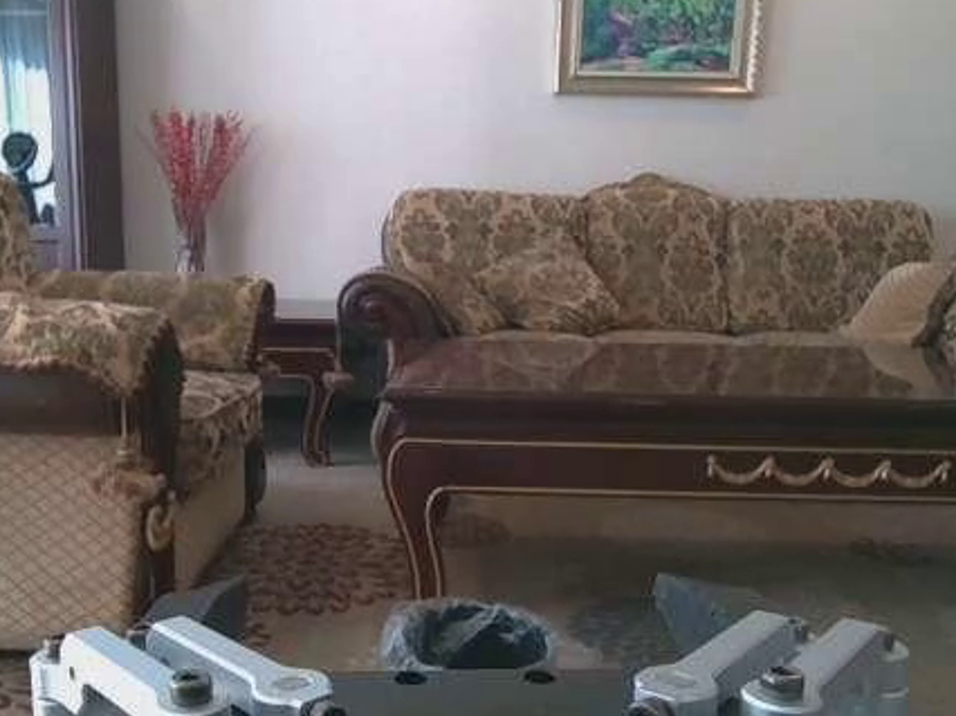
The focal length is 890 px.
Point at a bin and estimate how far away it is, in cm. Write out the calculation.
Pixel: (467, 631)
Opposite edges: (382, 634), (553, 634)
Apparent size = 553 − 382 = 171 px
True size ≈ 23.6 cm
Depth = focal length × true size ÷ apparent size = 890 × 23.6 ÷ 171 = 122.8 cm
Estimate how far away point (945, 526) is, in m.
2.425
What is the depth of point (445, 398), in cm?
161.3
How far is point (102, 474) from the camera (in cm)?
136.1
